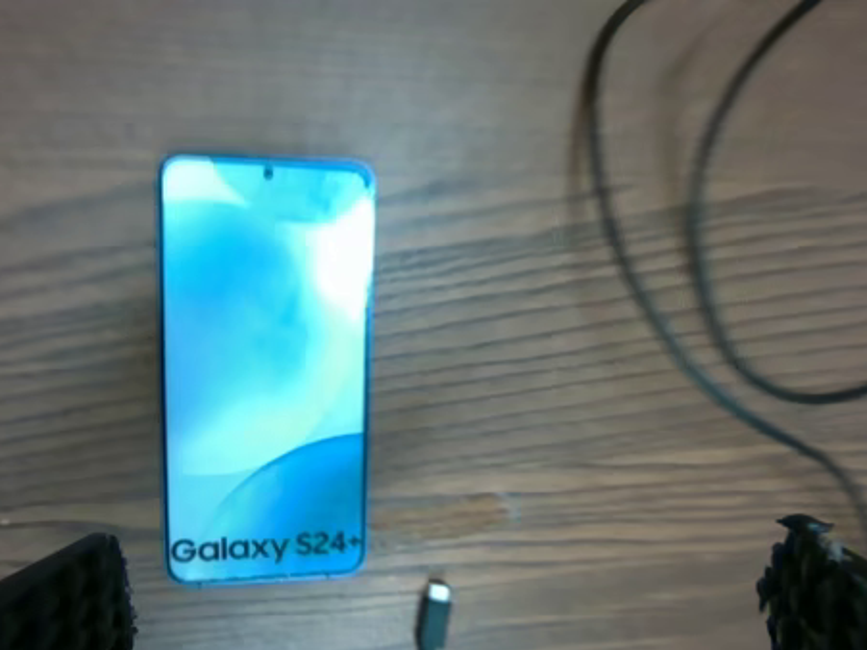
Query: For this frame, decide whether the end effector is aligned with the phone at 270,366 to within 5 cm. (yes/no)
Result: no
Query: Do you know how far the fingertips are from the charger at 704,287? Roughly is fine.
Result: 23 cm
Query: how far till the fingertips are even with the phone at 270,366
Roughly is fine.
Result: 13 cm
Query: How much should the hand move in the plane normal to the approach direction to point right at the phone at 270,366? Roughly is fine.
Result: left: 6 cm, down: 4 cm
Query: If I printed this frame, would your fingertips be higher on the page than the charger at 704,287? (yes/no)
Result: no
